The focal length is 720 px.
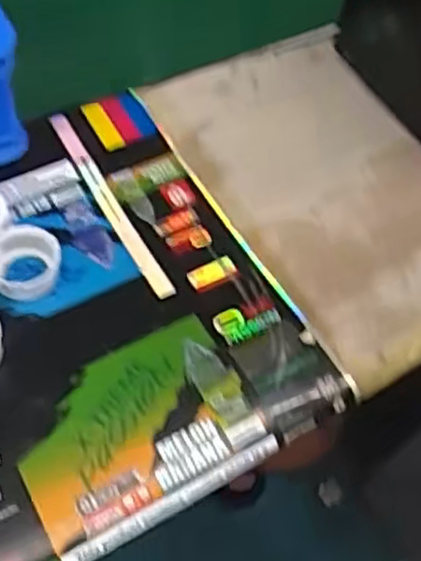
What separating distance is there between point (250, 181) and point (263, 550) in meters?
0.756

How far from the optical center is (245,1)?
53.79 inches

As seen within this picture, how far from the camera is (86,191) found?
1.963 feet

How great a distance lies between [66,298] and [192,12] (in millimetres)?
968

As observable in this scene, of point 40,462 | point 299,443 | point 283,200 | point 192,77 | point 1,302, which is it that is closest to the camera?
point 40,462

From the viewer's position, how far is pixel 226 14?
1.393 metres

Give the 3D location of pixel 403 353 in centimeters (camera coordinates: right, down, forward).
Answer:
(14.2, 5.3, 53.4)

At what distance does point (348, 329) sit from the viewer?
541 mm

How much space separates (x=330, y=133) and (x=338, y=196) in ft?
0.224

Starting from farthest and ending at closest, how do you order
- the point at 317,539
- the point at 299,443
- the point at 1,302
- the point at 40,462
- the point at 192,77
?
the point at 317,539 > the point at 299,443 > the point at 192,77 > the point at 1,302 > the point at 40,462

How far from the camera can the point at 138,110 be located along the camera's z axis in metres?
0.660

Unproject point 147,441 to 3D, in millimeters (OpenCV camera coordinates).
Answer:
(-41, 104, 476)

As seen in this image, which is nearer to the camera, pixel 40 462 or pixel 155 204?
pixel 40 462

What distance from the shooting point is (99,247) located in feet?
1.860

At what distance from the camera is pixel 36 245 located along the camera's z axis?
542 mm

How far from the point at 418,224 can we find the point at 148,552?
779mm

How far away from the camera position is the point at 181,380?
0.500 meters

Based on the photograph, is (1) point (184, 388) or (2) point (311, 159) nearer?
(1) point (184, 388)

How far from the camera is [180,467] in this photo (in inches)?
18.71

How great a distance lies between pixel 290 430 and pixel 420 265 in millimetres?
182

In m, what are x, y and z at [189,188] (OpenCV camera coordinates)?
(-0.018, -0.078, 0.605)

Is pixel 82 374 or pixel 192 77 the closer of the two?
pixel 82 374

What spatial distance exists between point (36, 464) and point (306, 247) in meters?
0.249
